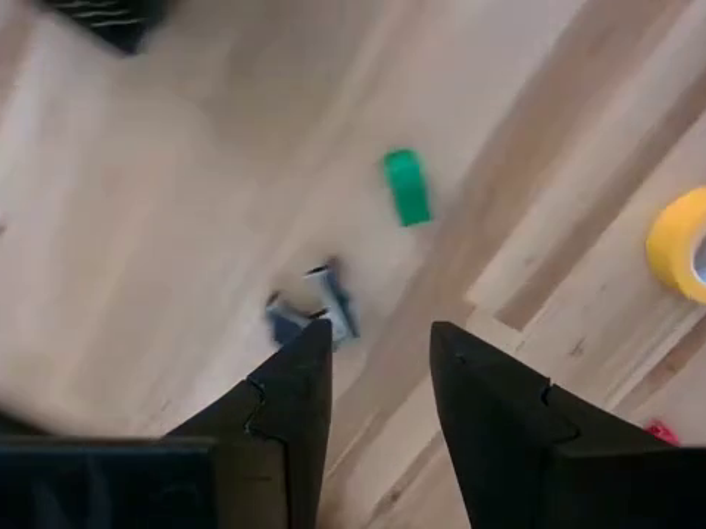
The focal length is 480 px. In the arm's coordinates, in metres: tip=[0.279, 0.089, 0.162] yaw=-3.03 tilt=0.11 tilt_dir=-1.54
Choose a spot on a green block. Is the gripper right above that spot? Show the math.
Green block: at (406, 187)
Going straight down, the gripper lands at: (356, 232)
Error right in the image: about 0.025 m
Error up in the image: about 0.027 m
Image right, in the arm's axes = (cos(yaw), sin(yaw)) = (cos(-3.03), sin(-3.03)) = (-0.994, -0.111)
Image up, in the arm's axes = (-sin(yaw), cos(yaw)) = (0.111, -0.994)
Move = error right * image right + error up * image up = 0.025 * (-0.994, -0.111) + 0.027 * (0.111, -0.994) = (-0.022, -0.030) m
Goal = tip + move = (0.279, 0.089) + (-0.022, -0.030) = (0.257, 0.059) m
Distance to move = sqrt((-0.022)^2 + (-0.030)^2) = 0.037 m
Lined up (within 0.02 m)? 0.037 >= 0.02, so no
